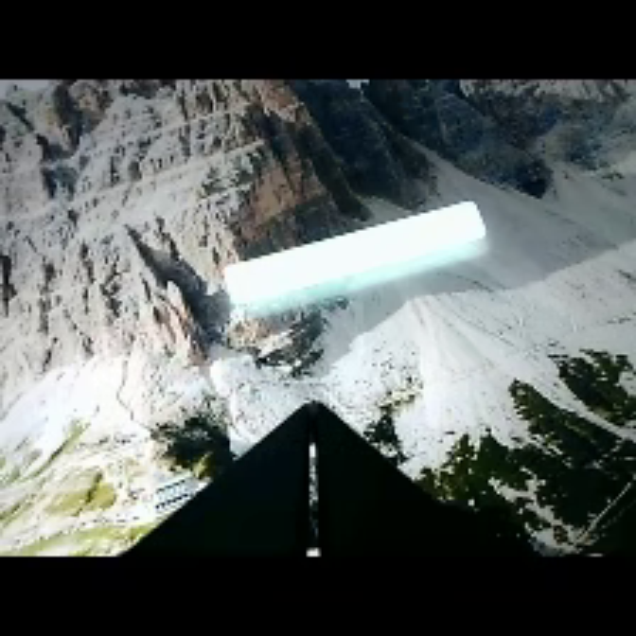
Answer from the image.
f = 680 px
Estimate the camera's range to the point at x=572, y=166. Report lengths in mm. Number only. 637
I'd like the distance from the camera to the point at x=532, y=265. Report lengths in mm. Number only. 586
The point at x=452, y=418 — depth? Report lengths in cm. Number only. 53.4
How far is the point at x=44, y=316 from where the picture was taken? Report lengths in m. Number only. 0.582
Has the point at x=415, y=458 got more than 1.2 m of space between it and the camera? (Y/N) N
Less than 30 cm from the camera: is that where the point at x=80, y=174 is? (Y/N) N
